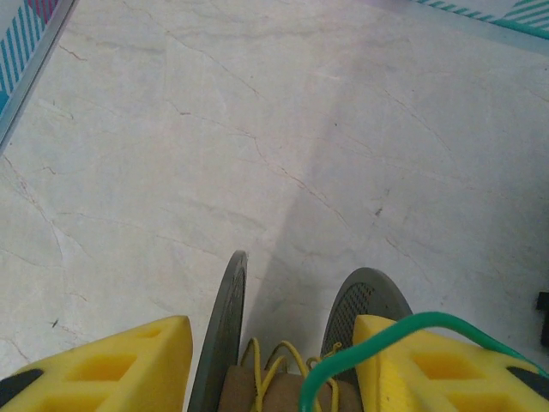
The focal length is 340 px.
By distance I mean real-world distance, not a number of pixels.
The distance separating the spot at 360,165 and the spot at 115,232 is roughly 20.8cm.
The vector from the spot at 530,321 to the spot at 35,257 has a length of 39.2cm.
Comparing how far the spot at 157,240 and the spot at 452,357 are from the camera, the farther is the spot at 157,240.
Between the spot at 157,240 and the spot at 452,357, the distance is 23.6cm.
In this image, the depth of the spot at 530,321 is roughly 26.1cm.
The distance from the camera to the spot at 439,93 is 29.6cm.
The spot at 360,165 has a depth from the camera of 28.2cm.
